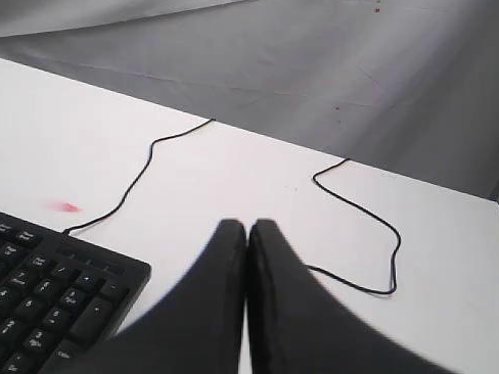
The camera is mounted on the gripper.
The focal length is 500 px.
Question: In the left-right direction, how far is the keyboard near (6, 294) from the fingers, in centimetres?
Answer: Approximately 15.2 cm left.

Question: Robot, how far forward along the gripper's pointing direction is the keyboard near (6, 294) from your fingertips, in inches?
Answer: Around 7.0 in to go.

